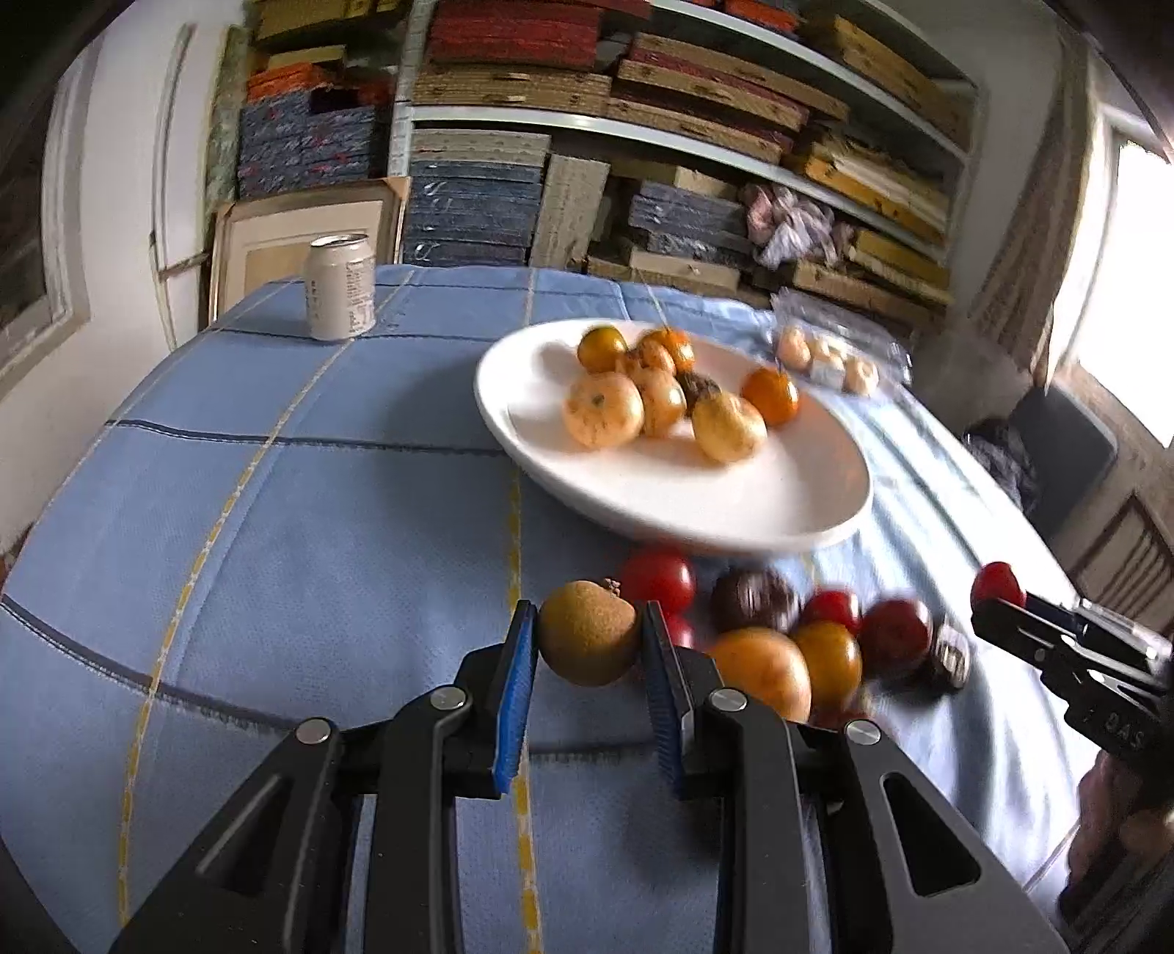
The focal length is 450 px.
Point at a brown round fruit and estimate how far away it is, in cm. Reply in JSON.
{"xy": [588, 643], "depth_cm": 10.9}
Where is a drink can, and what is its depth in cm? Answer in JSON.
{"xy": [340, 287], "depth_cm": 29.9}
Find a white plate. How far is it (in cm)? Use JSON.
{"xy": [734, 507], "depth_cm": 24.4}
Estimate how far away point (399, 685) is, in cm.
14.5
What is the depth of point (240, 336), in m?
0.310
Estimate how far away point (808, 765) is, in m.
0.064
